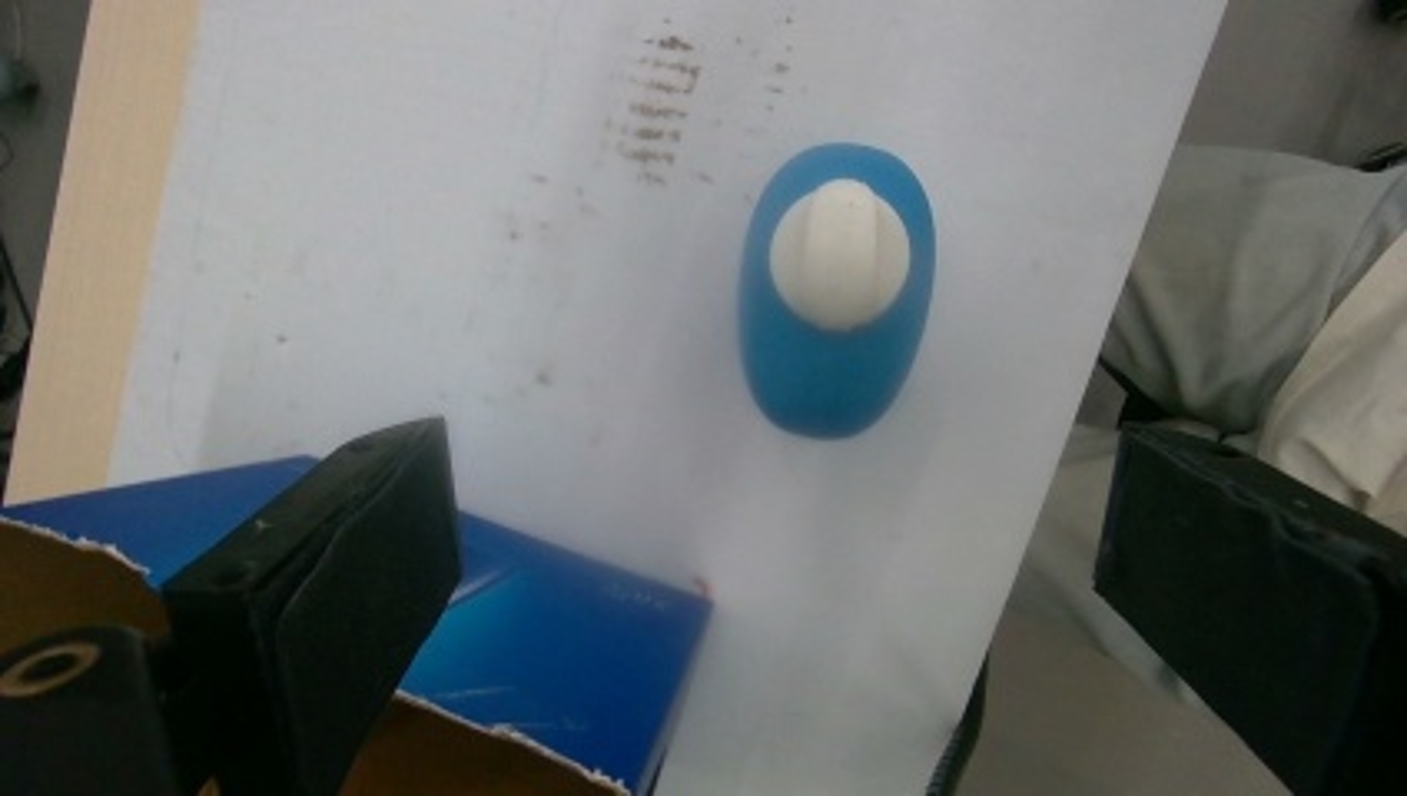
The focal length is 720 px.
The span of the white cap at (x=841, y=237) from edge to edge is 3cm.
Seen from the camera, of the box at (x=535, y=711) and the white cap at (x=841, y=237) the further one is the box.
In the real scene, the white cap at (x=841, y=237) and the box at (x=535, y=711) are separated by 18cm, point to point.
